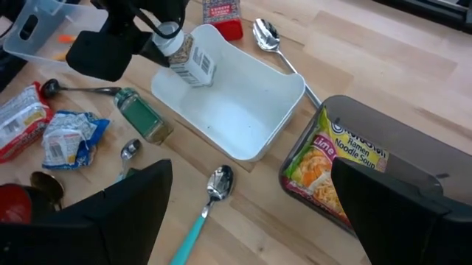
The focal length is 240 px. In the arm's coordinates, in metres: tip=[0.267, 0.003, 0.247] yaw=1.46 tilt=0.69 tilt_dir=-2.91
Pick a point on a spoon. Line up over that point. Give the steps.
Spoon: pixel (264, 32)
Spot straight below the gripper: (286, 189)
Gap right in the picture ≈ -0.027 m
Gap up in the picture ≈ 0.266 m
Picture right, in the arm's axes = (cos(yaw), sin(yaw)) = (cos(1.46), sin(1.46)) = (0.111, 0.994)
Picture up, in the arm's axes = (-sin(yaw), cos(yaw)) = (-0.994, 0.111)
Move = gap right * picture right + gap up * picture up = -0.027 * (0.111, 0.994) + 0.266 * (-0.994, 0.111) = (-0.267, 0.003) m
New position = tip + move = (0.267, 0.003) + (-0.267, 0.003) = (0.000, 0.006) m
Length of the move = sqrt((-0.267)^2 + 0.003^2) = 0.267 m
Lined up already (within 0.02 m)? 0.267 >= 0.02, so no
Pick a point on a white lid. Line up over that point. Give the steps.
White lid: pixel (169, 45)
Spot straight below the gripper: (286, 189)
Gap right in the picture ≈ -0.127 m
Gap up in the picture ≈ 0.170 m
Picture right, in the arm's axes = (cos(yaw), sin(yaw)) = (cos(1.46), sin(1.46)) = (0.111, 0.994)
Picture up, in the arm's axes = (-sin(yaw), cos(yaw)) = (-0.994, 0.111)
Move = gap right * picture right + gap up * picture up = -0.127 * (0.111, 0.994) + 0.170 * (-0.994, 0.111) = (-0.183, -0.107) m
New position = tip + move = (0.267, 0.003) + (-0.183, -0.107) = (0.084, -0.104) m
Length of the move = sqrt((-0.183)^2 + (-0.107)^2) = 0.212 m
Lined up already (within 0.02 m)? 0.212 >= 0.02, so no
